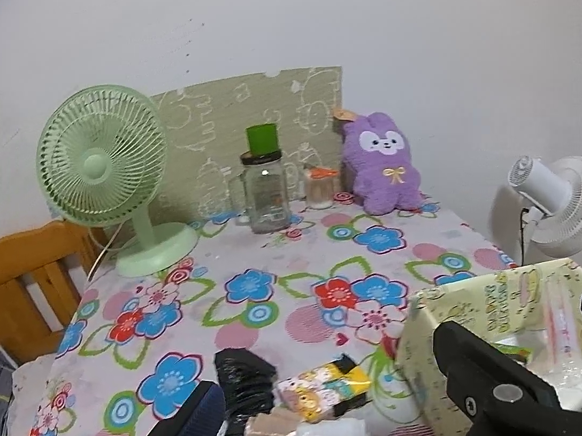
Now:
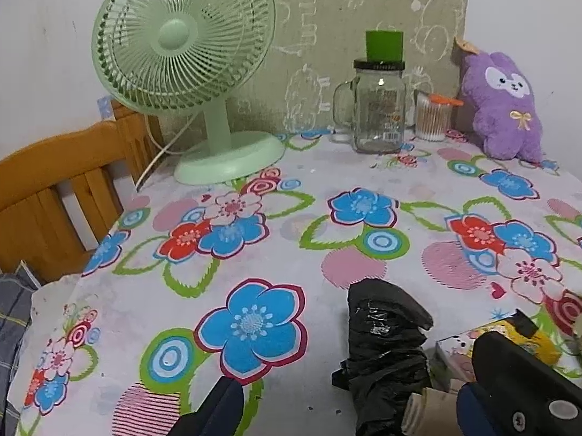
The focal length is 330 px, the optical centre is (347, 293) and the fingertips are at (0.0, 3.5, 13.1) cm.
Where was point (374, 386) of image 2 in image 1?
[232, 415]
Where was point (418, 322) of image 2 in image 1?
[262, 373]
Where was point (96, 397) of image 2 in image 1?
out of view
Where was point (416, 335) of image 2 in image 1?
[262, 381]
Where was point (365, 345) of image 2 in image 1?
[227, 390]
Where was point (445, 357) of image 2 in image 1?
[279, 393]
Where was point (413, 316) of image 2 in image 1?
[256, 369]
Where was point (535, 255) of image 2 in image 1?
[384, 302]
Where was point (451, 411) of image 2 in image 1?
[269, 426]
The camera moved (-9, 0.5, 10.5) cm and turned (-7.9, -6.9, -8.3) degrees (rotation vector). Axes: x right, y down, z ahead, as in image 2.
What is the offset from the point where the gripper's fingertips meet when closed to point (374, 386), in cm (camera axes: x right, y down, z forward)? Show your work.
Match in image 1: (232, 415)
Lens distortion: too large to triangulate
Estimated depth ≈ 16.8 cm
Right of the camera ≈ 1.4 cm
Down from the camera ≈ 4.9 cm
Offset = (right, down, depth) - fingertips = (1.4, 4.9, 16.8) - (0.0, 3.5, 13.1) = (1.4, 1.4, 3.7) cm
Would the fingertips close on that exact spot? no
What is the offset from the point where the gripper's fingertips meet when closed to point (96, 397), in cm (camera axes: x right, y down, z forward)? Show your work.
Match in image 1: out of view, so can't triangulate
Estimated depth ≈ 18.0 cm
Right of the camera ≈ -18.4 cm
Down from the camera ≈ 7.6 cm
Offset = (right, down, depth) - fingertips = (-18.4, 7.6, 18.0) - (0.0, 3.5, 13.1) = (-18.4, 4.1, 4.9) cm
Would the fingertips close on that exact spot? no
